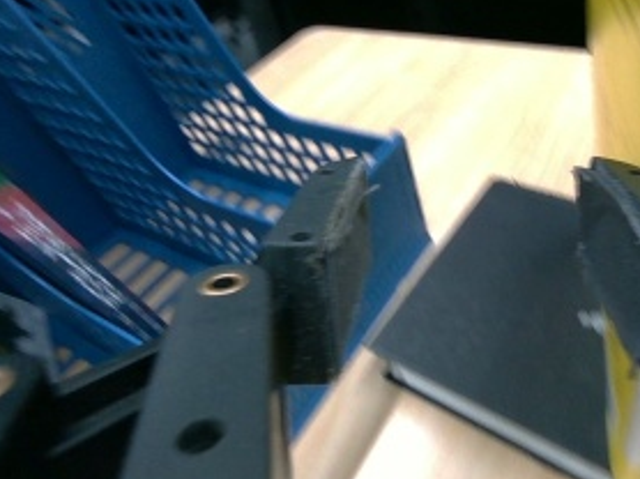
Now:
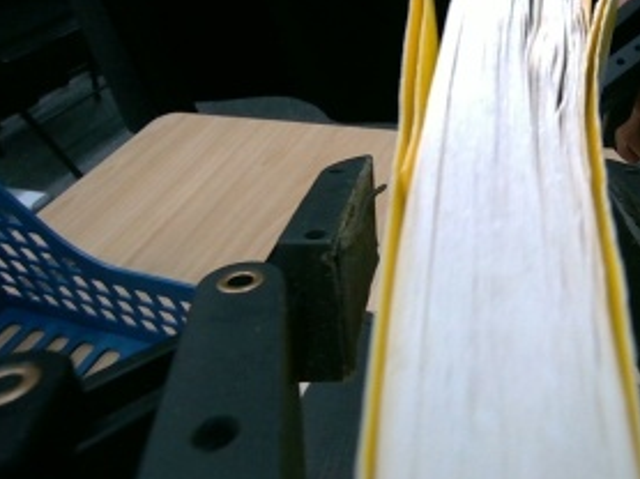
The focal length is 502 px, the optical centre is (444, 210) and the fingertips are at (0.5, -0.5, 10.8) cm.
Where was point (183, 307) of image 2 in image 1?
[361, 156]
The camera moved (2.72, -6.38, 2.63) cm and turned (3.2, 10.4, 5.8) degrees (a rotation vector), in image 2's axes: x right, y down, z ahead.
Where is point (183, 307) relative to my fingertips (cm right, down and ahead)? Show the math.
In image 1: (361, 156)
Lens distortion: small
With the camera's turn undone = (361, 156) rotated by (-3.2, -10.4, -5.8) degrees = (260, 196)
Shift in y = 196 - 307 = -111 px
Pixels from centre = 196 - 210 = -14 px
Depth = (focal length × move down - pixels from centre × move ahead) / shift = (502 × (-6.38) - (-14) × 2.63) / (-111) = (-3202.76 - (-36.82)) / (-111) = -3165.94 / (-111) = 28.5 cm
Right of the camera ≈ -15.0 cm
Down from the camera ≈ 5.6 cm
From the fingertips = (right, down, depth) - fingertips = (-15.0, 5.6, 28.5) - (0.5, -0.5, 10.8) = (-15.5, 6.1, 17.7) cm
Between the fingers? no
